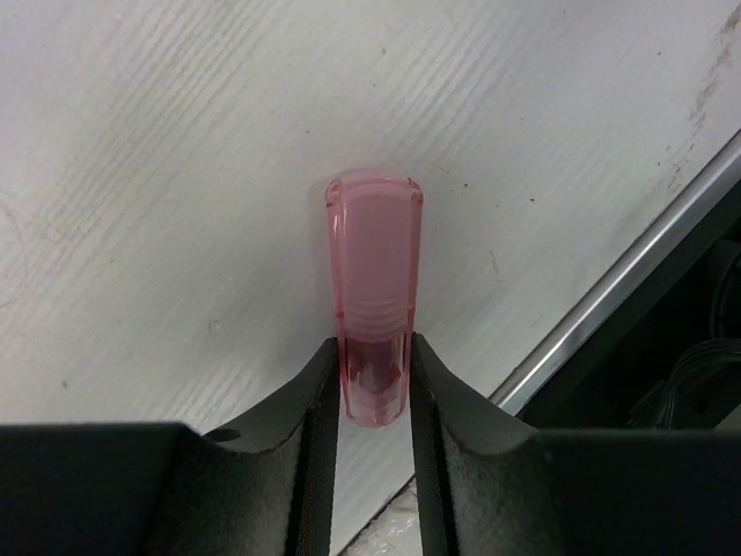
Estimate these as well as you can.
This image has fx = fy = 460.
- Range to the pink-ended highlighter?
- 129 millimetres
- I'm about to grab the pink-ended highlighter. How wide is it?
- 25 millimetres
